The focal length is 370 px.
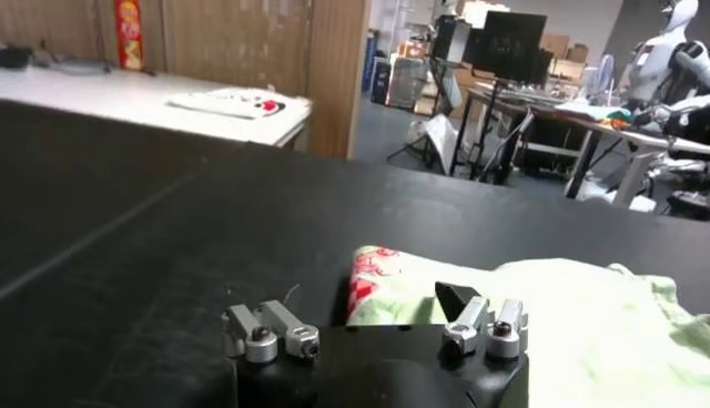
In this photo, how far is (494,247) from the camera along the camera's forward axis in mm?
403

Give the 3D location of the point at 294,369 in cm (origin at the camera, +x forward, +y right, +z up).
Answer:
(14.9, -2.5, -6.7)

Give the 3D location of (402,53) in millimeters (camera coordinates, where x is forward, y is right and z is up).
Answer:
(6352, 816, 2639)

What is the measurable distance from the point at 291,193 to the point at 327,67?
0.833 meters

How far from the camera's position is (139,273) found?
275mm

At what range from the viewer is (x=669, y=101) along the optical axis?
7.794ft

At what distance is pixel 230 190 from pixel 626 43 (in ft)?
26.998

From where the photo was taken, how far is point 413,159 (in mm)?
3565

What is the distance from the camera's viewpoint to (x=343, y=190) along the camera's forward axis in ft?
1.593

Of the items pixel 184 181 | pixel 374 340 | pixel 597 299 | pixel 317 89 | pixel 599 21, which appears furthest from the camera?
pixel 599 21

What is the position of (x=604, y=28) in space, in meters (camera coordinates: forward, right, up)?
(6.344, 4.368, 3.103)

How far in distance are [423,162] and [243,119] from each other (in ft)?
9.566

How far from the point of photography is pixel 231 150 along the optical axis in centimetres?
56.3

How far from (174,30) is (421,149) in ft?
9.296

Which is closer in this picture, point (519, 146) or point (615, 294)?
point (615, 294)

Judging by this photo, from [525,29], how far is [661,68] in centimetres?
108.2

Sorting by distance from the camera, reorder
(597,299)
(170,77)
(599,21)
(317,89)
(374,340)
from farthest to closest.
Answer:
(599,21)
(317,89)
(170,77)
(597,299)
(374,340)

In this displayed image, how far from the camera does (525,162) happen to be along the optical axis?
12.801 feet

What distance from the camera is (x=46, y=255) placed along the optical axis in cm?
27.7

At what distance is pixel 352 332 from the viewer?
0.598 ft

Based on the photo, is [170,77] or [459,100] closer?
[170,77]

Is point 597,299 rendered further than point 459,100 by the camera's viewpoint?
No

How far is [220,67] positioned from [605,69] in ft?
11.730
